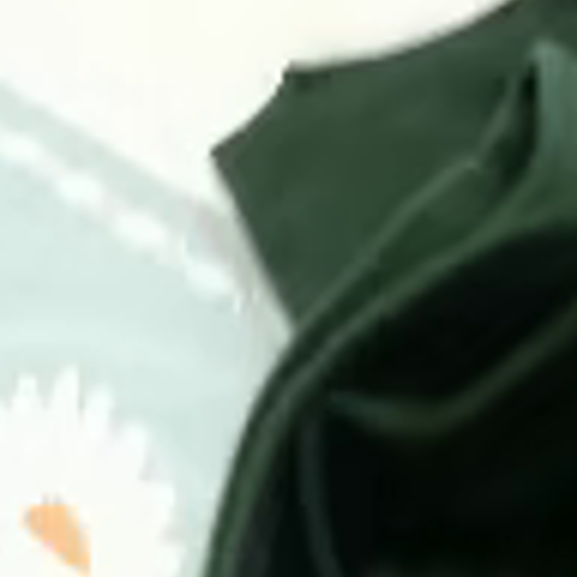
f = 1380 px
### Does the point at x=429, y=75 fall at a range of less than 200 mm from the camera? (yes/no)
No

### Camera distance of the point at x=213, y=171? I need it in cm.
44.2 cm

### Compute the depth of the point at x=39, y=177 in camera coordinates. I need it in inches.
19.6 in

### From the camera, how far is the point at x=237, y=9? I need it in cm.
44.2 cm

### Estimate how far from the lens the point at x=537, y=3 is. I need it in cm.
37.6 cm

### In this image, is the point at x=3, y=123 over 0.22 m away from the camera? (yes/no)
Yes

